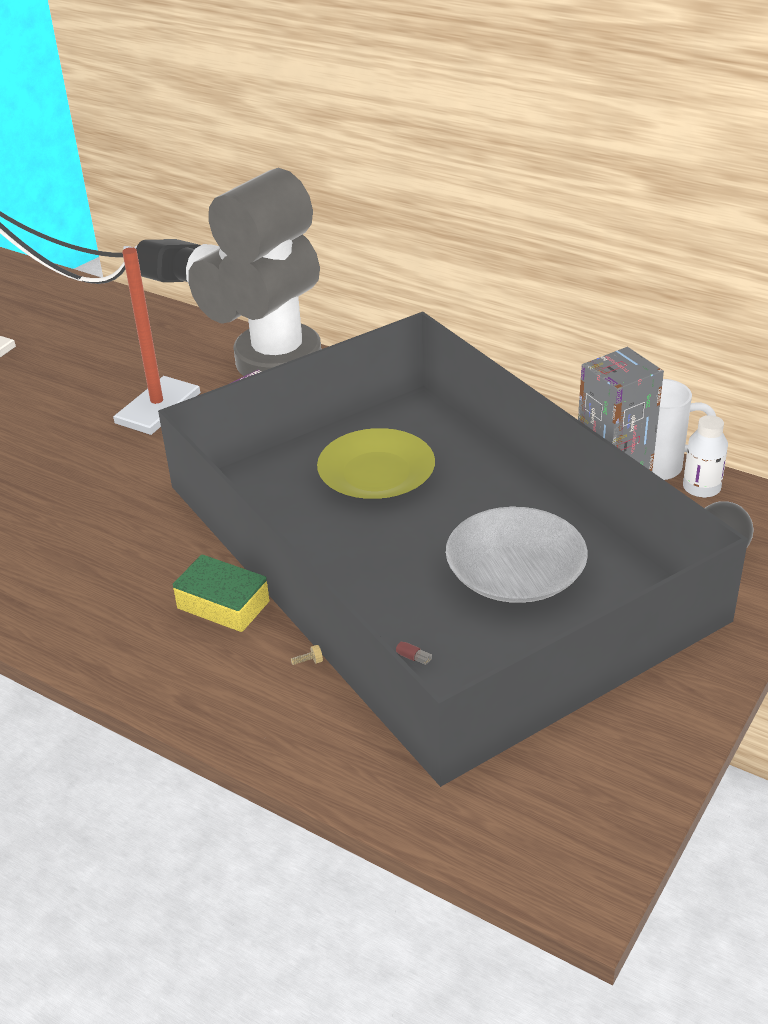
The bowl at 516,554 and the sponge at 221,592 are 1.2 feet apart.
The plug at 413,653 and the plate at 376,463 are 1.2 feet apart.
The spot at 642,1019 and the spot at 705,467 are 3.1 feet apart.
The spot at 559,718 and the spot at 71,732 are 4.8 feet apart.
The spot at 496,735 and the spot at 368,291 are 3.7 feet apart.
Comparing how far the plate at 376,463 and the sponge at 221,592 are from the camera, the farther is the plate.
